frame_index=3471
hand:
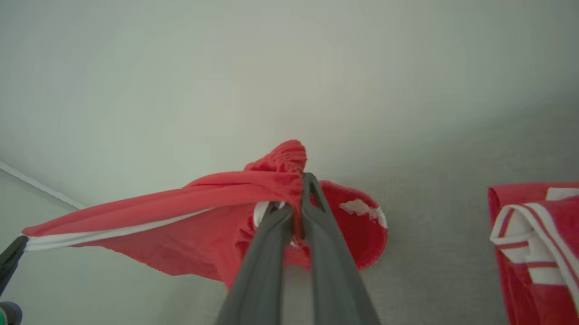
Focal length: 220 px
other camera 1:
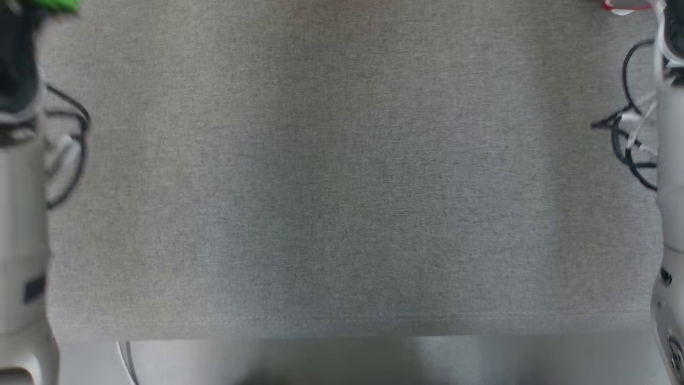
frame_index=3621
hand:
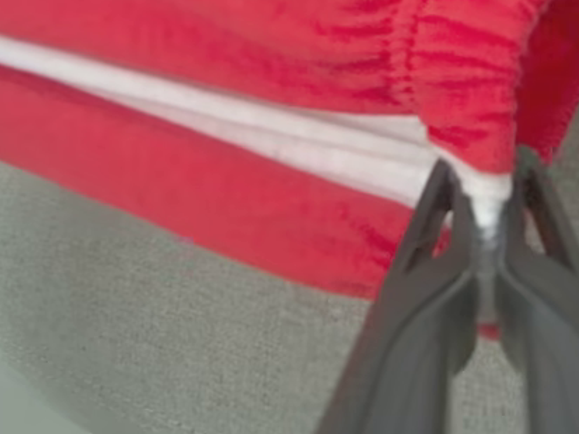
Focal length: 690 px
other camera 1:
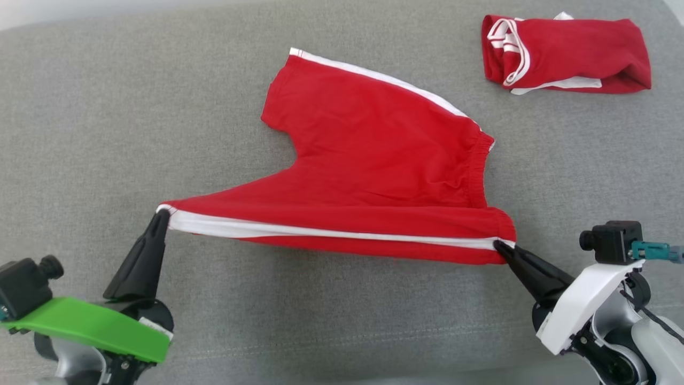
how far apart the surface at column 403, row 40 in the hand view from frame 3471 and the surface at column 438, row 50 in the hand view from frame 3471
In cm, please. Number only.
4.9

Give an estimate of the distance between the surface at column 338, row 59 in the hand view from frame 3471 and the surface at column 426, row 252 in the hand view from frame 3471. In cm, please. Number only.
26.5

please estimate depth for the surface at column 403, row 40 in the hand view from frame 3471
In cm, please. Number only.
28.8

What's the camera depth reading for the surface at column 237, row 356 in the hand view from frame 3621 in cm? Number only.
22.7

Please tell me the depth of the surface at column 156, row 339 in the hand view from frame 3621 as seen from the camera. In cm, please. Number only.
25.5

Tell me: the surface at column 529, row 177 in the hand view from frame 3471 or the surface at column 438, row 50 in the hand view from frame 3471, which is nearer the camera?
surface at column 529, row 177 in the hand view from frame 3471

